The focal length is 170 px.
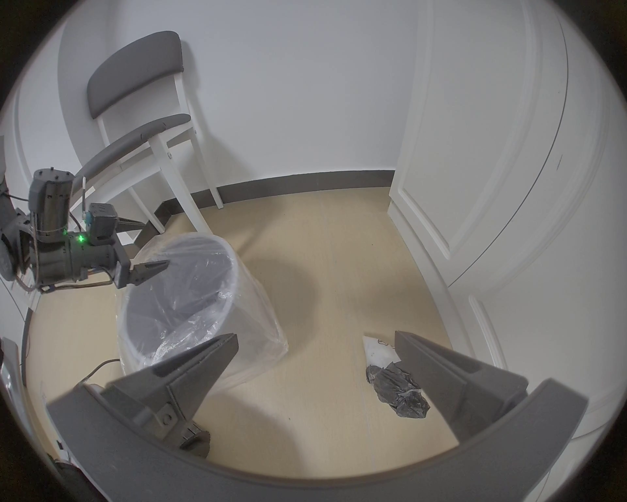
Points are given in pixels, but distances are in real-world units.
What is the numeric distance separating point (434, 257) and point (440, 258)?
2.0cm

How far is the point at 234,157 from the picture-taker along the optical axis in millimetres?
609

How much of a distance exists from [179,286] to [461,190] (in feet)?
1.982

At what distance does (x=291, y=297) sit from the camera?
45.3 cm

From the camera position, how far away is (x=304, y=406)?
28.2 centimetres

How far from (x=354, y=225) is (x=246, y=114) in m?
0.586

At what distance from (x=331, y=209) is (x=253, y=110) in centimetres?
49.3

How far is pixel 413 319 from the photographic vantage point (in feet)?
1.290

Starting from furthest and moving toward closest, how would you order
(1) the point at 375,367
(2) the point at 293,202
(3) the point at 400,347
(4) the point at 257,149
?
1. (2) the point at 293,202
2. (4) the point at 257,149
3. (1) the point at 375,367
4. (3) the point at 400,347

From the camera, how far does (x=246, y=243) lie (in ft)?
1.917

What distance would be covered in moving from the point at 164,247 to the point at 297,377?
38.6 cm

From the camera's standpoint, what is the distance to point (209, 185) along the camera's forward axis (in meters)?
0.634

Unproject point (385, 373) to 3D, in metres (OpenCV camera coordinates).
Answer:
(0.118, 0.198, 0.229)

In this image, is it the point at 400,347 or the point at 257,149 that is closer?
the point at 400,347

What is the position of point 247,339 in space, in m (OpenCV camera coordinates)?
(-0.094, 0.122, 0.213)

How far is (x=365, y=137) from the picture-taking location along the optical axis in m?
0.606

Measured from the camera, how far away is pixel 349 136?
600mm

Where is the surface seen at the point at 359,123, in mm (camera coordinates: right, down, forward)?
(182, -512, 557)

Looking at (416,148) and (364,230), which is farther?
(364,230)

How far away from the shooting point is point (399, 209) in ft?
1.765

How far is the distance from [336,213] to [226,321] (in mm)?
584

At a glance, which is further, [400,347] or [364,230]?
[364,230]

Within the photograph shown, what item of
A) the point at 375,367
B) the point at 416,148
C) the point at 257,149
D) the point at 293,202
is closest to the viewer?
the point at 375,367
